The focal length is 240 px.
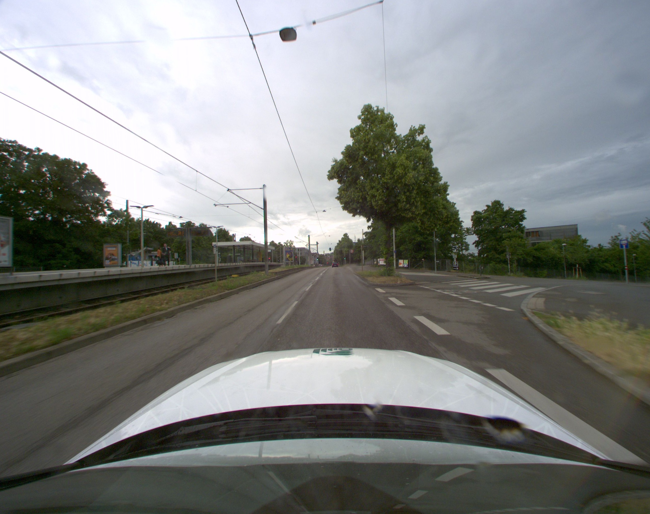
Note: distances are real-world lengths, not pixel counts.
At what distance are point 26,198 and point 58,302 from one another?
101ft

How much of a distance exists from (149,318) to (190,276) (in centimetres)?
1265

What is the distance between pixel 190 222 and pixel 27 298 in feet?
195

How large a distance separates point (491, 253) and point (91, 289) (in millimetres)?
45529

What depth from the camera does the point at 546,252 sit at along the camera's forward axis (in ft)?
122

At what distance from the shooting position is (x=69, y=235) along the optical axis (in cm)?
3006

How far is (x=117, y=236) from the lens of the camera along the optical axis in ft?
118

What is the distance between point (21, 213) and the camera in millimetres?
25153

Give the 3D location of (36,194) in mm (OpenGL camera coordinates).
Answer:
(-30919, 6342, -25694)

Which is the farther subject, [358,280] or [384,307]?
[358,280]

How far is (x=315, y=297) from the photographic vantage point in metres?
9.49

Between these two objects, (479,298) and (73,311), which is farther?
(479,298)

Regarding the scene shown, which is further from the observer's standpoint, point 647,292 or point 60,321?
point 647,292

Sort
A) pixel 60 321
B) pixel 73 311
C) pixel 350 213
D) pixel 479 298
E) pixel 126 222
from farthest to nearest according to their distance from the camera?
1. pixel 126 222
2. pixel 350 213
3. pixel 479 298
4. pixel 73 311
5. pixel 60 321

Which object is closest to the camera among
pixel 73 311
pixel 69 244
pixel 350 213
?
pixel 73 311

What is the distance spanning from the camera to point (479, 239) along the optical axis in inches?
1641

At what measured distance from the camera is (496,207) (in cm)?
4186

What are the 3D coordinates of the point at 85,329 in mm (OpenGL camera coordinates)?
(-4968, -1475, -4944)

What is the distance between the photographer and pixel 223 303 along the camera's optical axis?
882 cm

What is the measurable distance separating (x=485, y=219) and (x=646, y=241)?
21134 mm

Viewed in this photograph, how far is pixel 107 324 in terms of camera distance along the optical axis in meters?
5.31

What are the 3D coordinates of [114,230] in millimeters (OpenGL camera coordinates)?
(-31625, 3623, -35862)

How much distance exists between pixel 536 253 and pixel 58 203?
62.6 meters
